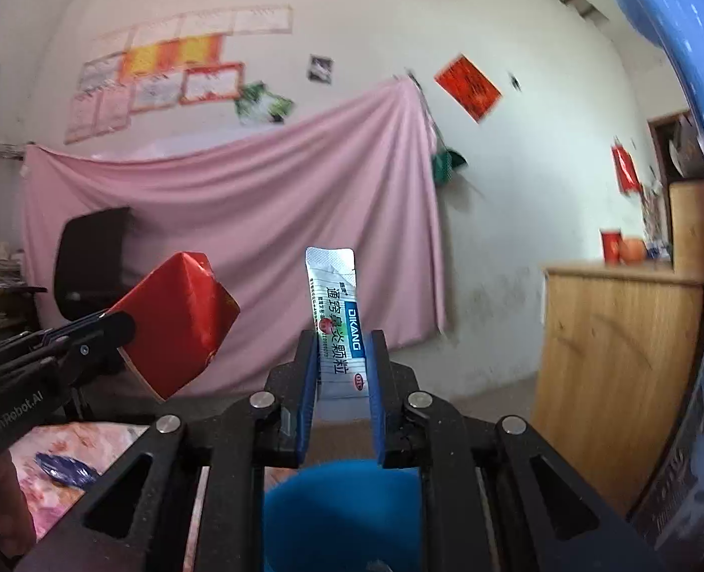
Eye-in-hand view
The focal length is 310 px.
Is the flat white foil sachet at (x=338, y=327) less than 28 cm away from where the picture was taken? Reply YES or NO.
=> YES
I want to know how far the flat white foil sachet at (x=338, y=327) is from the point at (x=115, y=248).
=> 107 cm
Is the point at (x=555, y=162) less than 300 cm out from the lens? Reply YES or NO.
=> YES
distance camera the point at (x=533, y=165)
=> 142 cm
